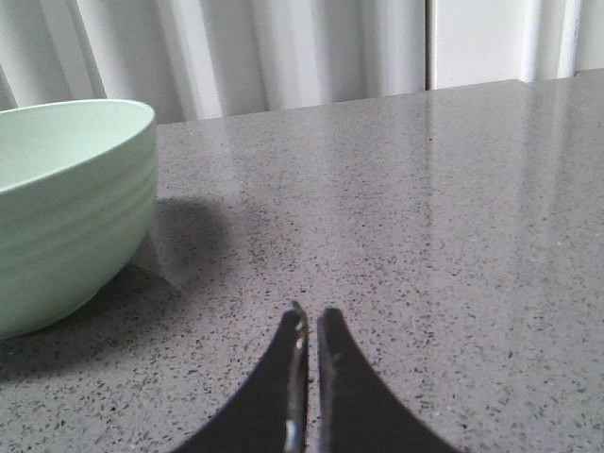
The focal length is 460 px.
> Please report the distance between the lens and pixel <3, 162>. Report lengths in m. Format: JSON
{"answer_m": 0.339}
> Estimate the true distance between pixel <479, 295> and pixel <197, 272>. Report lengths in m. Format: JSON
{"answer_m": 0.169}
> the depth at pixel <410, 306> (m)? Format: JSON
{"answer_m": 0.243}
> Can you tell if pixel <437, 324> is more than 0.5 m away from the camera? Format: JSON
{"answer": false}
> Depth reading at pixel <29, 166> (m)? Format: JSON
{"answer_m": 0.345}
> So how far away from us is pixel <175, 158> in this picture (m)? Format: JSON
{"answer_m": 0.514}
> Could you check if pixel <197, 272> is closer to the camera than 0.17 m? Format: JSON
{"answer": false}
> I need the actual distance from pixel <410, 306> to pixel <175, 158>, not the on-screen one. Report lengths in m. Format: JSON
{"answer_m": 0.355}
